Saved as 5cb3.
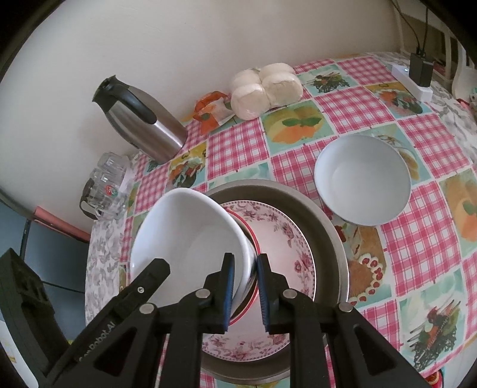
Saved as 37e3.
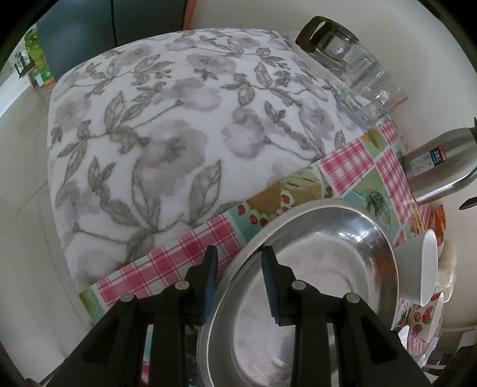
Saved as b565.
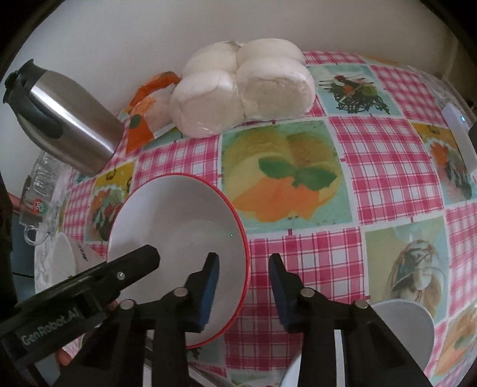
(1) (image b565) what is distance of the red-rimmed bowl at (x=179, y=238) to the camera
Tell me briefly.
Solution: The camera is 15.4 cm from the red-rimmed bowl at (x=179, y=238).
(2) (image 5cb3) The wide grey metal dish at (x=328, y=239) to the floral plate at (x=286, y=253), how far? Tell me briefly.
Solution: Approximately 5.0 cm.
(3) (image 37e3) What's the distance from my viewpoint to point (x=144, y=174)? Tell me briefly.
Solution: It's 13.7 cm away.
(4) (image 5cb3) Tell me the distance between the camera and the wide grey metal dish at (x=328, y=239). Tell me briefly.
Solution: I'd say 14.9 cm.
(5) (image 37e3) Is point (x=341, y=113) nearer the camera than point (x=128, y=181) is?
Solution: no
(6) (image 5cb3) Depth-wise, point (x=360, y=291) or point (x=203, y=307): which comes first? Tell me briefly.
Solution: Point (x=203, y=307) is the nearer one.
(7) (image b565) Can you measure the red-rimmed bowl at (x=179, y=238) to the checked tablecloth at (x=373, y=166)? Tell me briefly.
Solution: I'd say 19.3 cm.
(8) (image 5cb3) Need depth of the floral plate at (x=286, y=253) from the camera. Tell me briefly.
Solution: The floral plate at (x=286, y=253) sits about 18.4 cm away.
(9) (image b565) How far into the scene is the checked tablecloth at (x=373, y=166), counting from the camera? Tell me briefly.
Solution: Close to 13.8 cm.
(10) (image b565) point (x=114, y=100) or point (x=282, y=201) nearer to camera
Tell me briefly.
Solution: Point (x=282, y=201) is closest.
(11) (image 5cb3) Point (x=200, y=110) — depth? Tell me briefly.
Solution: It's roughly 38.3 cm from the lens.
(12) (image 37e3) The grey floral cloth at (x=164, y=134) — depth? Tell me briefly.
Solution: Somewhere near 15.1 cm.
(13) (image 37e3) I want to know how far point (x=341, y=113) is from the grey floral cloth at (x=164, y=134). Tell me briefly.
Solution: 26.6 cm or so.
